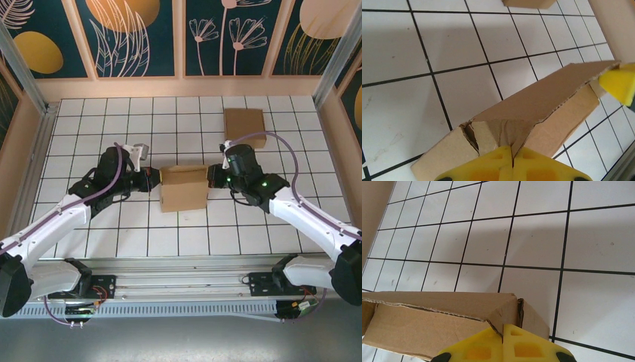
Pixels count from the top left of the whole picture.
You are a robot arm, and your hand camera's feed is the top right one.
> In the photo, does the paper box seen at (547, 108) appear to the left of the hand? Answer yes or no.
No
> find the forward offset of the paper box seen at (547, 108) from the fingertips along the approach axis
16 millimeters
